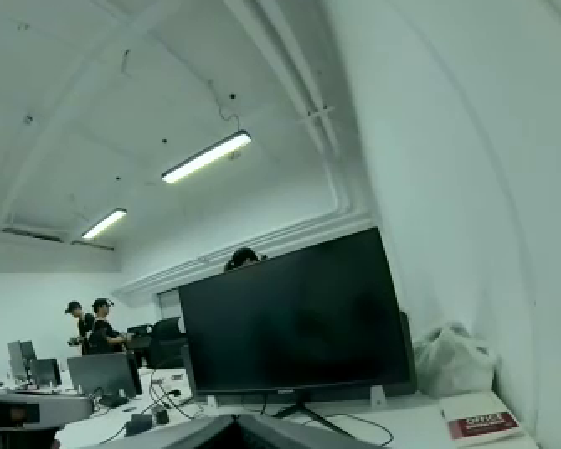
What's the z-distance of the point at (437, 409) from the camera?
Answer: 45.5 centimetres
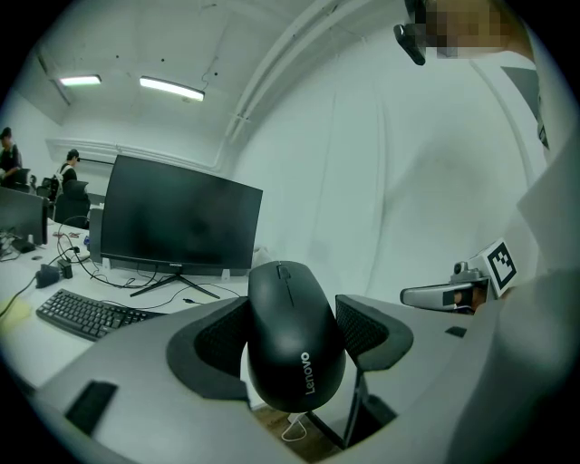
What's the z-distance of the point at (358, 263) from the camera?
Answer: 45.7 centimetres
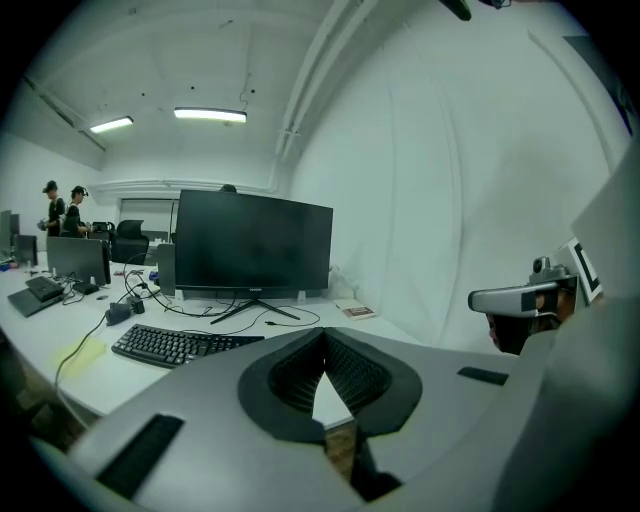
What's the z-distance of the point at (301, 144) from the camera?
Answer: 256.4 centimetres
